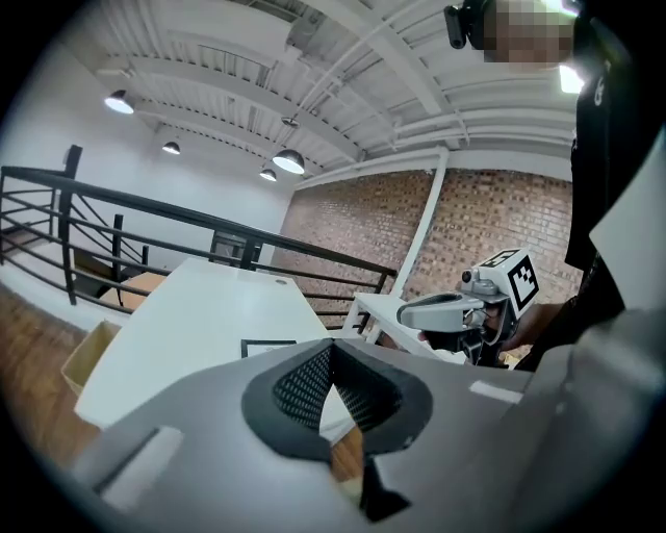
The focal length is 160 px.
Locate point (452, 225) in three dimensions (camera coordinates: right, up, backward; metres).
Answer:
(1.252, 0.408, -1.400)

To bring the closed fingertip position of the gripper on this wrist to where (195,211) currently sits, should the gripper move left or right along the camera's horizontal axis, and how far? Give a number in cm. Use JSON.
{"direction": "left", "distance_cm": 78.5}

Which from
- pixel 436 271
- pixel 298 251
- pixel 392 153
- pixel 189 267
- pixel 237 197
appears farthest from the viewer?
pixel 237 197

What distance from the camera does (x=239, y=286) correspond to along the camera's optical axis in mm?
617

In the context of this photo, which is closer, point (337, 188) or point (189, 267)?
point (189, 267)

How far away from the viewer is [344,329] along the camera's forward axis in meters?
1.209

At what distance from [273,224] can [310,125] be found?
3.946 meters

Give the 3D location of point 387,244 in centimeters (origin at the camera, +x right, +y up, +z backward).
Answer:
(73.4, 27.0, -204.1)

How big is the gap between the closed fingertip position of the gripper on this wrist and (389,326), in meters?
0.917

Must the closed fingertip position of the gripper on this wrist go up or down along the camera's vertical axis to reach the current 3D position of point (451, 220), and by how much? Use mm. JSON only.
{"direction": "up", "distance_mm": 523}

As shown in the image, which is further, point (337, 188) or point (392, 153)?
point (337, 188)

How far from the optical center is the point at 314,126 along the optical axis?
2138 millimetres

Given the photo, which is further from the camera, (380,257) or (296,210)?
(296,210)

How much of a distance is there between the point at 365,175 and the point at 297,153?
1352mm

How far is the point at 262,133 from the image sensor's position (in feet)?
9.830

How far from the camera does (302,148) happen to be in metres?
3.406

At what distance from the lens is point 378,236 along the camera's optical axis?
2194 mm

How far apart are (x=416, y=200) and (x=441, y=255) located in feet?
2.618

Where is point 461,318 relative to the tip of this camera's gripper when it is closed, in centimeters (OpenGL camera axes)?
(12.7, -0.3, -2.3)

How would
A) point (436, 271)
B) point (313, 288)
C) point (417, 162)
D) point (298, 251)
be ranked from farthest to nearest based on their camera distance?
point (313, 288) → point (417, 162) → point (436, 271) → point (298, 251)

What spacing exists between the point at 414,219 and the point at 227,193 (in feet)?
17.491

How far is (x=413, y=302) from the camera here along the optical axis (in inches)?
8.20

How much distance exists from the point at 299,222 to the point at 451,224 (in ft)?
13.436

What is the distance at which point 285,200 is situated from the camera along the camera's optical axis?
5457mm

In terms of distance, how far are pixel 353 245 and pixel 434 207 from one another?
4.494 feet

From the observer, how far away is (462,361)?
581mm

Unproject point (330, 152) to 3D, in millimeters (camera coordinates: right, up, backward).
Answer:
(-61, 2639, -3259)
